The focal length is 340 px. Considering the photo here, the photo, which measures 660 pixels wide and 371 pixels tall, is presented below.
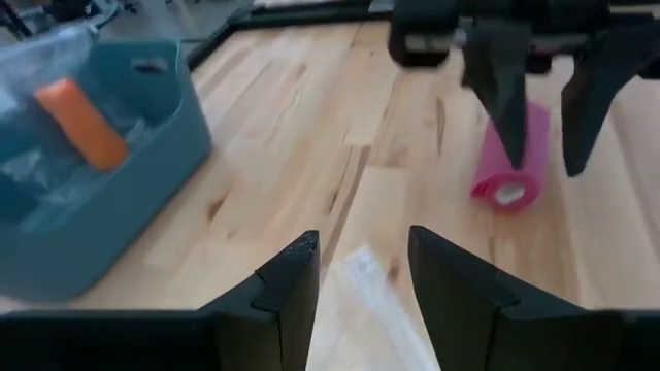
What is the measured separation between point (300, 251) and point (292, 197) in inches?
9.79

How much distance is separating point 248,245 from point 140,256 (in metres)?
0.107

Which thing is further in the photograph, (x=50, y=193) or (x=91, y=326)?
(x=50, y=193)

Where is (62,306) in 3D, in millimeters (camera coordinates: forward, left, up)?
(289, 237, -103)

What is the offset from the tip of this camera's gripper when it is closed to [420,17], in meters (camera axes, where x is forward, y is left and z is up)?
(0.087, -0.042, 0.121)

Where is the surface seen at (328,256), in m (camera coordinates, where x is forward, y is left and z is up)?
(0.280, 0.004, -0.056)

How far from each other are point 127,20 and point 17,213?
4.676 meters

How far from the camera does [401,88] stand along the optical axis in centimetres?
43.3

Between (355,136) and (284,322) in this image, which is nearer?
(284,322)

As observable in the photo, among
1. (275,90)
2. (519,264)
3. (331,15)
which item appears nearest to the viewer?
(519,264)

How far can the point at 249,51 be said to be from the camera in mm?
599

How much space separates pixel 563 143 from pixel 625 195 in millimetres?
130

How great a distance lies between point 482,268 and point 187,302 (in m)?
0.260

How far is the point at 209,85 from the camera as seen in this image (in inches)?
20.95

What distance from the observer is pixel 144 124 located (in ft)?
1.475

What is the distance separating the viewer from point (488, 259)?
0.832 feet

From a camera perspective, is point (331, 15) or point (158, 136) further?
point (331, 15)

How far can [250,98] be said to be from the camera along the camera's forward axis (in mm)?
481

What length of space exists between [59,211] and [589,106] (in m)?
0.496

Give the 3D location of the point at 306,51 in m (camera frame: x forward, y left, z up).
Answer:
(0.557, 0.043, 0.230)

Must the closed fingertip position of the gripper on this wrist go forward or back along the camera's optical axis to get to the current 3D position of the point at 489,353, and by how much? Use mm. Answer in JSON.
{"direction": "back", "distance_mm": 47}

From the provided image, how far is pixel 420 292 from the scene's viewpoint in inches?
3.69

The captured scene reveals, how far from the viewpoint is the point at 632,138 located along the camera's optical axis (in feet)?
1.016

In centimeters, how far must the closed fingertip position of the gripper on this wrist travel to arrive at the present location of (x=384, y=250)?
17.1

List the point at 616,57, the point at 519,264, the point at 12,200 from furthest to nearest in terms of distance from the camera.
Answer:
the point at 12,200 → the point at 519,264 → the point at 616,57

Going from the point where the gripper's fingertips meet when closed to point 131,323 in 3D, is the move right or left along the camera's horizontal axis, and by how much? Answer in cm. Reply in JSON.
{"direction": "left", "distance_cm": 3.1}

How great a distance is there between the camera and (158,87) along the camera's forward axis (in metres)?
0.406
